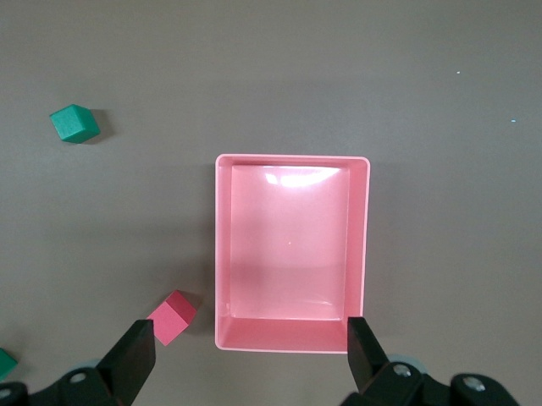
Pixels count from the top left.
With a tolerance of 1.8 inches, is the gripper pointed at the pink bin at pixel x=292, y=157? No.
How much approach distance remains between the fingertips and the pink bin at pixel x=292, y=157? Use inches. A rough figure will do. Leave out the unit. 14
